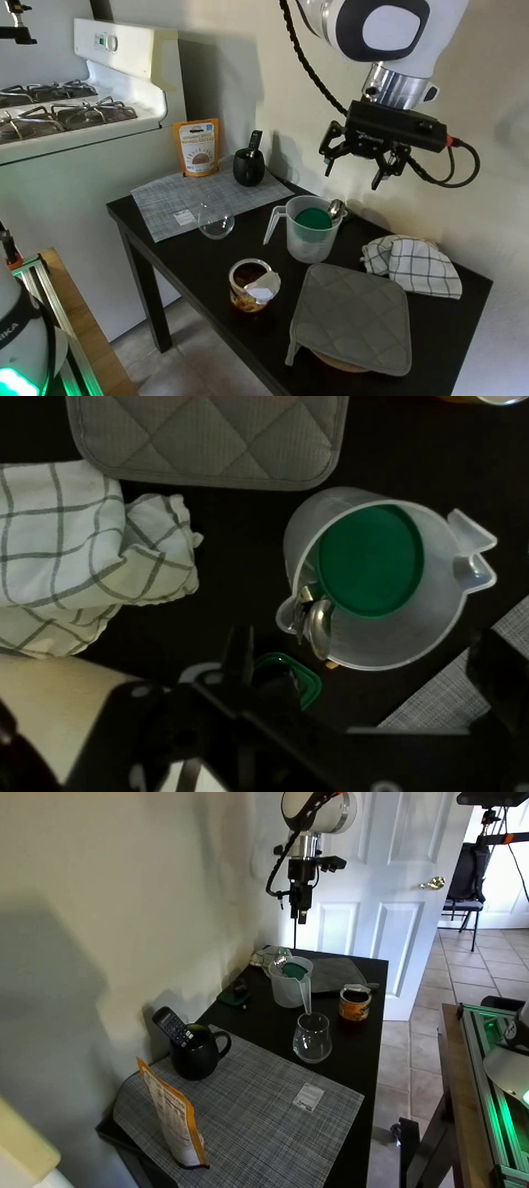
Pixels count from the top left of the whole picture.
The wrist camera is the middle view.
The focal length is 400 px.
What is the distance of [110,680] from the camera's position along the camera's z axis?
0.411 m

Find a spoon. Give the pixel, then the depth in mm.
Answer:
[320,627], 288 mm

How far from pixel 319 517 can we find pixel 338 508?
16mm

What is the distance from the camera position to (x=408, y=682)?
481 mm

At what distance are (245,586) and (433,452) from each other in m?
0.214

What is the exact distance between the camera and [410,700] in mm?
493

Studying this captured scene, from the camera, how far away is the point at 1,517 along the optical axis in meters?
0.319

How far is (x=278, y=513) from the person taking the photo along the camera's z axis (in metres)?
0.368

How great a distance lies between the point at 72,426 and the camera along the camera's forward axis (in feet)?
0.995

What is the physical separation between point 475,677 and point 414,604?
0.576 ft

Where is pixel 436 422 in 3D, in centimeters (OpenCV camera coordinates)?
(15.3, -15.2, 35.1)

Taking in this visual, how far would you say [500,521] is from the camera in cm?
40.2

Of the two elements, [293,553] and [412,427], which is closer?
[293,553]

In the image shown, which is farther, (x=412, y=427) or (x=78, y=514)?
(x=412, y=427)

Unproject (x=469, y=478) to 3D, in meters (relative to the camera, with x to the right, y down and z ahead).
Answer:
(0.196, -0.110, 0.378)

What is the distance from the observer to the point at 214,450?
0.324m

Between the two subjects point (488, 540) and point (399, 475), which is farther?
point (399, 475)

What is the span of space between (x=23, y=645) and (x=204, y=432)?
0.779ft
